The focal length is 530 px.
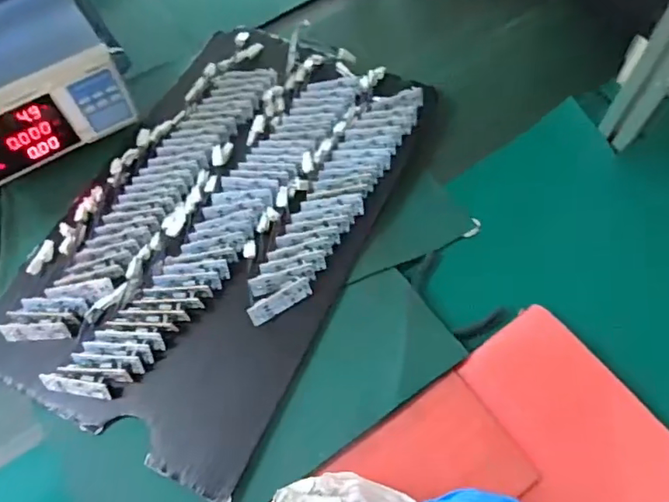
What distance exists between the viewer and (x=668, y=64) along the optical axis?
520 millimetres

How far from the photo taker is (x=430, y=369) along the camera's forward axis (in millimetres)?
514

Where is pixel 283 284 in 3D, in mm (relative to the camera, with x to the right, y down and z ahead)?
(-50, 33, 527)

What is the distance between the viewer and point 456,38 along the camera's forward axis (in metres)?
0.832

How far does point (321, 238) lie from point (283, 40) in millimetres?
324

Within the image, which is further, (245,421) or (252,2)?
(252,2)

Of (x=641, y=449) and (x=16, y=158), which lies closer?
(x=641, y=449)

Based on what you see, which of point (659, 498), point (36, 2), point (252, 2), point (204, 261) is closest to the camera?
point (659, 498)

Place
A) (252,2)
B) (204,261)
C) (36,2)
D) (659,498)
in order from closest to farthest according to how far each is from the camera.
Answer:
(659,498)
(204,261)
(36,2)
(252,2)

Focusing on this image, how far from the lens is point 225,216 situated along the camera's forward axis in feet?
1.891

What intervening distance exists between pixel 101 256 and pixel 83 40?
0.256 m

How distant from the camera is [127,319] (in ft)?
1.709

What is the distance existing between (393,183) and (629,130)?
27.0 centimetres

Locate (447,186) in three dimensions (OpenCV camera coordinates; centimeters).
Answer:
(13.3, -7.6, 63.3)

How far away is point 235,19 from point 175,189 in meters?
0.327

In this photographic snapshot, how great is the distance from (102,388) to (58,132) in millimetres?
305

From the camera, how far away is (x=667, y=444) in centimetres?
45.9

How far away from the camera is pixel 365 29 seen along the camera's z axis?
2.706 ft

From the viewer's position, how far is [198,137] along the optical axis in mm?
631

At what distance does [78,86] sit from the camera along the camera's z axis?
58.1 centimetres

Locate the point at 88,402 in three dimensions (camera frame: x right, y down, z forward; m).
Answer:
(-0.230, 0.142, 0.496)

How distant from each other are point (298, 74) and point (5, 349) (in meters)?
0.455

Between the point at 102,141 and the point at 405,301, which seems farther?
the point at 102,141
